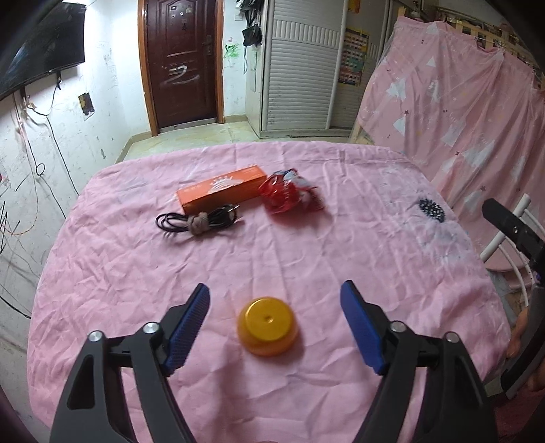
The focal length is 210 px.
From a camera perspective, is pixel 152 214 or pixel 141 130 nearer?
pixel 152 214

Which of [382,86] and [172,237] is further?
[382,86]

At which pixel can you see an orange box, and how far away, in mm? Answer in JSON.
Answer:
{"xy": [221, 189], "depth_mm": 195}

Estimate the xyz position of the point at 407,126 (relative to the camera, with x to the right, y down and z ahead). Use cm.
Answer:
(89.6, -71.0, 106.3)

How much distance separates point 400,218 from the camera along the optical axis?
222 mm

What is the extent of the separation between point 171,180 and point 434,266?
32.6cm

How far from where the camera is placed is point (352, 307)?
98 millimetres

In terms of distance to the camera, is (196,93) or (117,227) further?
(196,93)

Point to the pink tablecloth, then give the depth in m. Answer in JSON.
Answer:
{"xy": [273, 239], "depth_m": 0.189}

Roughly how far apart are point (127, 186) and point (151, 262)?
5.54 inches

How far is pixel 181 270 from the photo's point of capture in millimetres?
160

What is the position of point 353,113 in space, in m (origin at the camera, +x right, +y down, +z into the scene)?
(0.925, -1.381, 2.036)

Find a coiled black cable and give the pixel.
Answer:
(198,220)

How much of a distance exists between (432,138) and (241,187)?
1404mm

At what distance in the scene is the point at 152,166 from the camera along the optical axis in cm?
25.3

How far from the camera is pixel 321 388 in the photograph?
0.351 feet

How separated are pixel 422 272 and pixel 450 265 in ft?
0.180

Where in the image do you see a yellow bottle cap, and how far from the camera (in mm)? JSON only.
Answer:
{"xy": [268, 326], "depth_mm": 117}

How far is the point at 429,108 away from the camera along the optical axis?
89.9 centimetres

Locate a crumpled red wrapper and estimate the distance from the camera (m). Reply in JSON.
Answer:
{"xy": [290, 196], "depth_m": 0.190}

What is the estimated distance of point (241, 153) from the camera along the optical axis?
0.277 m

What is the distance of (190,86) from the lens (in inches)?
71.76
